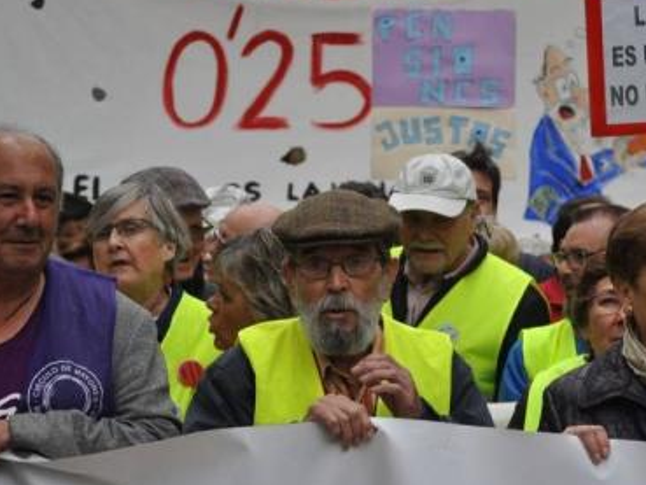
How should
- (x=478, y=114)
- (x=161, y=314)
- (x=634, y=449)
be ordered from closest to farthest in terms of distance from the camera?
(x=634, y=449), (x=161, y=314), (x=478, y=114)

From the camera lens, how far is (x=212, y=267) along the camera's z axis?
11.5 metres

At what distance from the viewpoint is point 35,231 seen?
341 inches

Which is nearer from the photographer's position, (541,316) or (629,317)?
(629,317)

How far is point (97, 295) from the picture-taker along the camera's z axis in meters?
8.81

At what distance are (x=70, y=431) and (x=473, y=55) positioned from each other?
922cm

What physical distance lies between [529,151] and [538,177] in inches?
5.2

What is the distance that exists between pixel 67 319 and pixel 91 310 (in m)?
0.08

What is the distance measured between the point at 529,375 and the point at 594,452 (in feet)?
9.91

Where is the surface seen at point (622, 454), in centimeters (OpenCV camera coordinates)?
(66, 46, 830)

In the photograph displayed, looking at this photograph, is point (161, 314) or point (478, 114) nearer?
point (161, 314)

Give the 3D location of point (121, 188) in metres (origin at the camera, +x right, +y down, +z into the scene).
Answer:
(-0.67, -0.18, 12.56)

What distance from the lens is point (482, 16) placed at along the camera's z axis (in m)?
17.6

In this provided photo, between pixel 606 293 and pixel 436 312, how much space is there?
1.68 meters

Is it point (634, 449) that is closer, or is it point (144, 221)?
point (634, 449)

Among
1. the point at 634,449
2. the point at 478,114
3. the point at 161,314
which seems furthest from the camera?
the point at 478,114

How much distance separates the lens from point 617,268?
886 centimetres

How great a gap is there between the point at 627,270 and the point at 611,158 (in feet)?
28.4

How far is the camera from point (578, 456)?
831 cm

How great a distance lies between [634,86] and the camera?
12359mm

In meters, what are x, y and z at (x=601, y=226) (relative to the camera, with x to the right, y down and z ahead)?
(0.90, -0.05, 12.23)

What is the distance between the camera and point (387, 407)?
8.85 metres

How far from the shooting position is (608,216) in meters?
12.3
